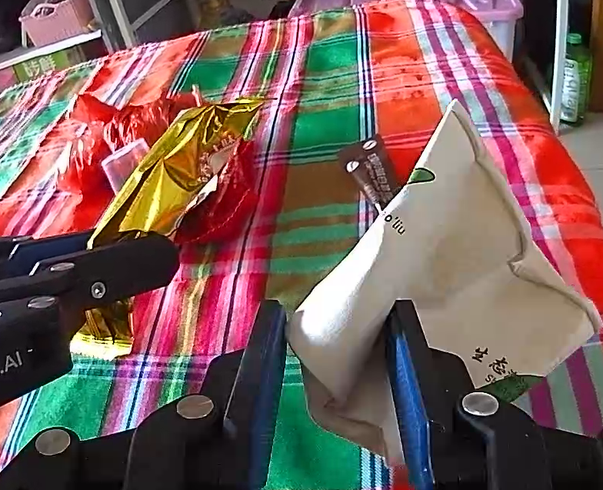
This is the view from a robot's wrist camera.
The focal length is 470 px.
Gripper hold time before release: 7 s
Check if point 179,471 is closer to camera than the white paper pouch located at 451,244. yes
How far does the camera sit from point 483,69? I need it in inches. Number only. 12.0
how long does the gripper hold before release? 7 seconds
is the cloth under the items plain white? No, it's multicolored plaid.
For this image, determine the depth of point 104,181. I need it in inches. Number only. 11.4
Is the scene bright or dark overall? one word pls Bright
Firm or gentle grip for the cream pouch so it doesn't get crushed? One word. Gentle
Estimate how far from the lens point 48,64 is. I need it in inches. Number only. 44.1
